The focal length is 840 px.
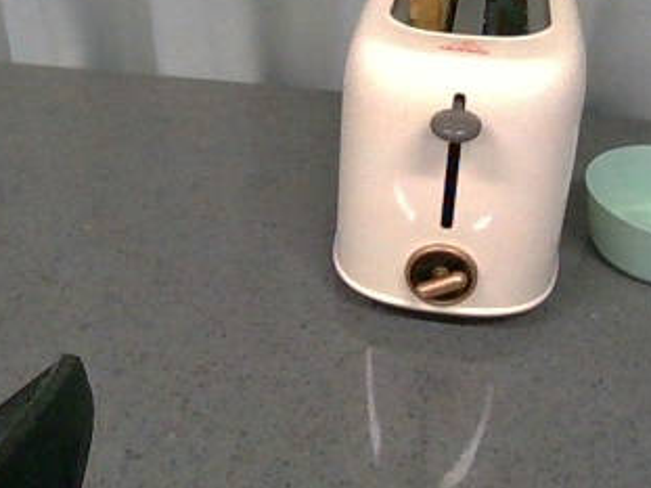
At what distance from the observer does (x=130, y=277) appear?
0.525 metres

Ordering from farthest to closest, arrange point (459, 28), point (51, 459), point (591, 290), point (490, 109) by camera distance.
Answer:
1. point (591, 290)
2. point (459, 28)
3. point (490, 109)
4. point (51, 459)

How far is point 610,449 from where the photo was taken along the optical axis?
0.407 meters

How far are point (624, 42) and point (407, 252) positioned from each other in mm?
369

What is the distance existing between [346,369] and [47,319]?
17.8 centimetres

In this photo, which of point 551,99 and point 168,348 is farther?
point 168,348

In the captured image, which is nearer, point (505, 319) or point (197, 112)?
point (505, 319)

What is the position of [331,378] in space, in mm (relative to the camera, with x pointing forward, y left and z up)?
(449, -4, -71)

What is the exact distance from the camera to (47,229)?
0.570 m

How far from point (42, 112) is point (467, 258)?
1.476 feet

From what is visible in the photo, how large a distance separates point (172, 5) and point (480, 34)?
1.272ft

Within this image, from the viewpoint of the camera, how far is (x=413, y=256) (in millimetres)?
448

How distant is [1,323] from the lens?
1.596 feet

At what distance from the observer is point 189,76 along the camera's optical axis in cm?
78.9

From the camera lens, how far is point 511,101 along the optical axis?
39.7cm

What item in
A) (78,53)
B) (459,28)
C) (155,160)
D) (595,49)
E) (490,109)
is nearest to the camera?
(490,109)

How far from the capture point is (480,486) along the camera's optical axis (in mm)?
389

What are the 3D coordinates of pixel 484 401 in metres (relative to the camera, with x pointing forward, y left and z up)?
(0.434, -0.083, -0.081)

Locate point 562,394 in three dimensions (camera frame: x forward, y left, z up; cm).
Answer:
(43.9, -12.4, -7.9)

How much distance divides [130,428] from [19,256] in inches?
7.13

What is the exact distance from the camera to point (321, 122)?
716 mm

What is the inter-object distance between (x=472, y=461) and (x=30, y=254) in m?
0.314

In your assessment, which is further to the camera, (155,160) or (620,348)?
(155,160)
